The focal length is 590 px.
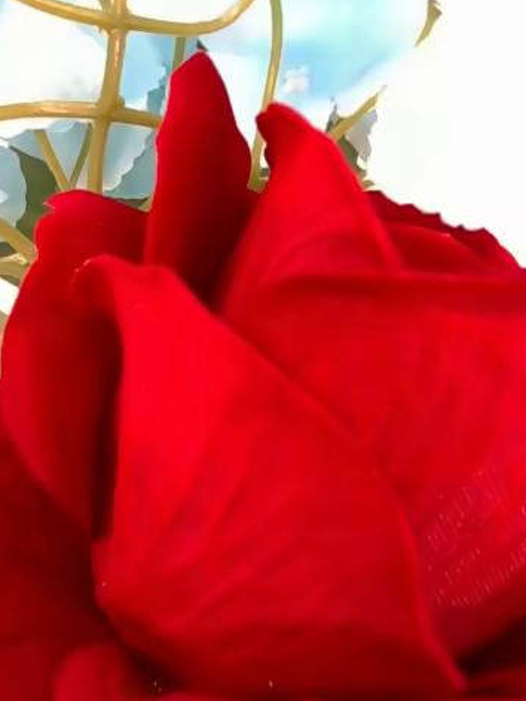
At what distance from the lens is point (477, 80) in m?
0.175

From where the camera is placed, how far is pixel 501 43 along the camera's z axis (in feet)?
0.572

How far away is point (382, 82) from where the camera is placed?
0.180 metres

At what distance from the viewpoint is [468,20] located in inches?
6.93

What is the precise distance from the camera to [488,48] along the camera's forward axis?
17.5 cm
